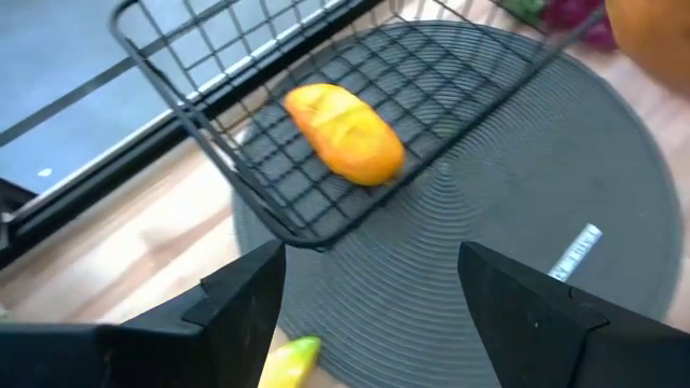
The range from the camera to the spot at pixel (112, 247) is 29 centimetres.
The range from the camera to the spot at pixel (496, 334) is 9 centimetres.
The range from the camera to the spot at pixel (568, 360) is 6 centimetres.
